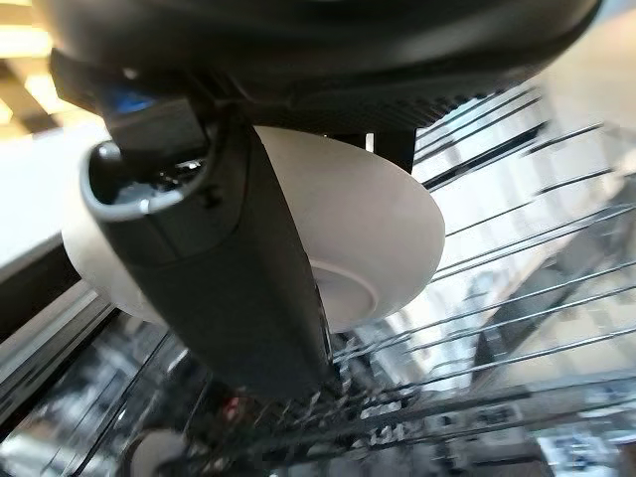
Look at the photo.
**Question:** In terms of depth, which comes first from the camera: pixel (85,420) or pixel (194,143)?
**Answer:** Pixel (194,143).

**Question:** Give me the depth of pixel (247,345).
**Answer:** 7.1 cm.

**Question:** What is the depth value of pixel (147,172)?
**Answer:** 5.2 cm.

